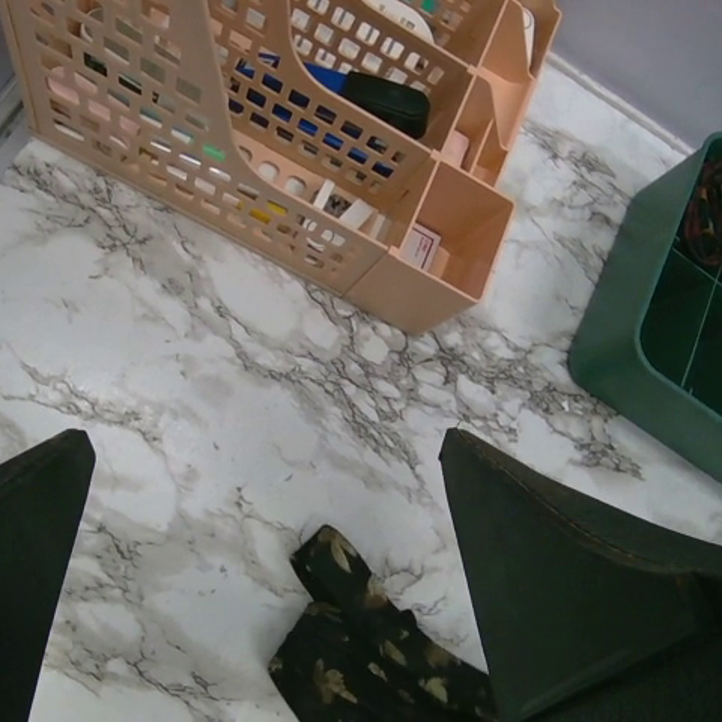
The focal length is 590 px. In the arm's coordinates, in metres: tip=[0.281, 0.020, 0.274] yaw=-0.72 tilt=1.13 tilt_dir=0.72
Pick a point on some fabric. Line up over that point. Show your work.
Fabric: at (357, 661)
Where the gripper would land: (177, 486)
Error right in the picture ≈ 0.118 m
Error up in the picture ≈ -0.110 m
Picture right, in the arm's axes = (cos(yaw), sin(yaw)) = (cos(-0.72), sin(-0.72)) = (0.752, -0.659)
Picture up, in the arm's axes = (-sin(yaw), cos(yaw)) = (0.659, 0.752)
Move = error right * picture right + error up * picture up = 0.118 * (0.752, -0.659) + (-0.110) * (0.659, 0.752) = (0.016, -0.160) m
Target = tip + move = (0.281, 0.020) + (0.016, -0.160) = (0.297, -0.140) m
Distance to move = sqrt(0.016^2 + (-0.160)^2) = 0.161 m
Already lined up (within 0.02 m)? 0.161 >= 0.02, so no
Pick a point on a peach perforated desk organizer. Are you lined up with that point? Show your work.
Peach perforated desk organizer: at (190, 98)
Where the gripper would land: (177, 486)
Error right in the picture ≈ -0.015 m (measured in the arm's xy plane; from this camera angle, the point appears right of the landing spot)
Error up in the picture ≈ 0.199 m
Picture right, in the arm's axes = (cos(yaw), sin(yaw)) = (cos(-0.72), sin(-0.72)) = (0.752, -0.659)
Picture up, in the arm's axes = (-sin(yaw), cos(yaw)) = (0.659, 0.752)
Move = error right * picture right + error up * picture up = -0.015 * (0.752, -0.659) + 0.199 * (0.659, 0.752) = (0.120, 0.160) m
Target = tip + move = (0.281, 0.020) + (0.120, 0.160) = (0.401, 0.180) m
Distance to move = sqrt(0.120^2 + 0.160^2) = 0.200 m
Lined up (within 0.02 m)? 0.200 >= 0.02, so no
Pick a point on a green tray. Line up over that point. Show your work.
Green tray: at (668, 345)
Where the gripper would land: (177, 486)
Error right in the picture ≈ 0.379 m
Error up in the picture ≈ 0.114 m
Picture right, in the arm's axes = (cos(yaw), sin(yaw)) = (cos(-0.72), sin(-0.72)) = (0.752, -0.659)
Picture up, in the arm's axes = (-sin(yaw), cos(yaw)) = (0.659, 0.752)
Move = error right * picture right + error up * picture up = 0.379 * (0.752, -0.659) + 0.114 * (0.659, 0.752) = (0.360, -0.164) m
Target = tip + move = (0.281, 0.020) + (0.360, -0.164) = (0.641, -0.144) m
Distance to move = sqrt(0.360^2 + (-0.164)^2) = 0.396 m
Already lined up (within 0.02 m)? 0.396 >= 0.02, so no
